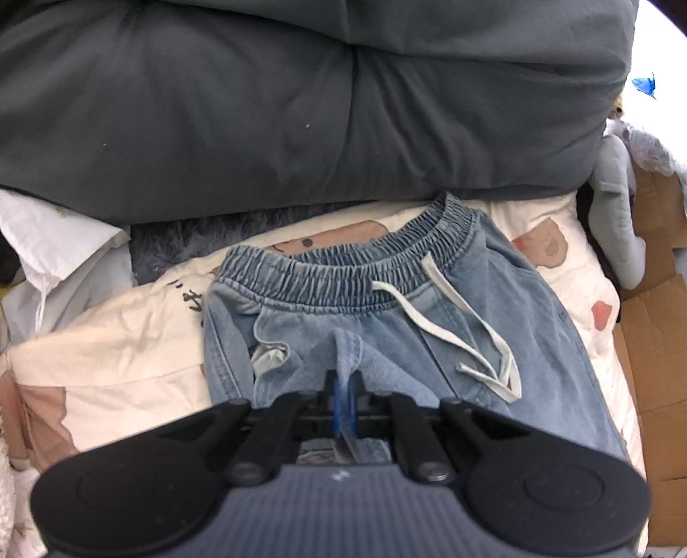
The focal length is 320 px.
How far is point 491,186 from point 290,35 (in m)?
0.323

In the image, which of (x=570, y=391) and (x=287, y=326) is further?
(x=570, y=391)

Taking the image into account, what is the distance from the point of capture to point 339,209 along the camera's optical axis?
0.358 m

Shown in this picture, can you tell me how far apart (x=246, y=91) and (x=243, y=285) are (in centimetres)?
15.2

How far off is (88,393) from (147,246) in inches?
6.07

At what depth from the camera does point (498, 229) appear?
15.14 inches

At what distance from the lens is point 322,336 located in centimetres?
26.9

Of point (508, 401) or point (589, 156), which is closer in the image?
point (508, 401)

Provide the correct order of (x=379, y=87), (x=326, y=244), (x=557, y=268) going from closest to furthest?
(x=379, y=87) → (x=326, y=244) → (x=557, y=268)

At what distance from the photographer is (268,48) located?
0.550 feet

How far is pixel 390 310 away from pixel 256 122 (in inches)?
8.22

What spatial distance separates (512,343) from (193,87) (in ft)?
1.310

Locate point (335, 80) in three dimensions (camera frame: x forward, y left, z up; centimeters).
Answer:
(21.2, 0.4, 17.4)

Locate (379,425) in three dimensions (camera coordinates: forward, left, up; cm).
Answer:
(9.2, -1.2, -3.9)

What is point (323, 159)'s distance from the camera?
0.870 feet

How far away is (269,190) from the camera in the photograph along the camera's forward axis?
27.5 cm

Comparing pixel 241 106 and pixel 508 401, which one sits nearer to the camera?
pixel 241 106

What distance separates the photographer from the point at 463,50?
0.201 metres

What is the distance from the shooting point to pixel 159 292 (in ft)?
0.819

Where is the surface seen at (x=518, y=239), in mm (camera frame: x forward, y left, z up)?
(415, -266, 86)

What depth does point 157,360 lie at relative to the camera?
0.233 m

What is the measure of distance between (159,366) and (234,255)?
11.6cm

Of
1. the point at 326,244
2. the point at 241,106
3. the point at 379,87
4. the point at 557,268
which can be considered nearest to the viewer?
the point at 241,106
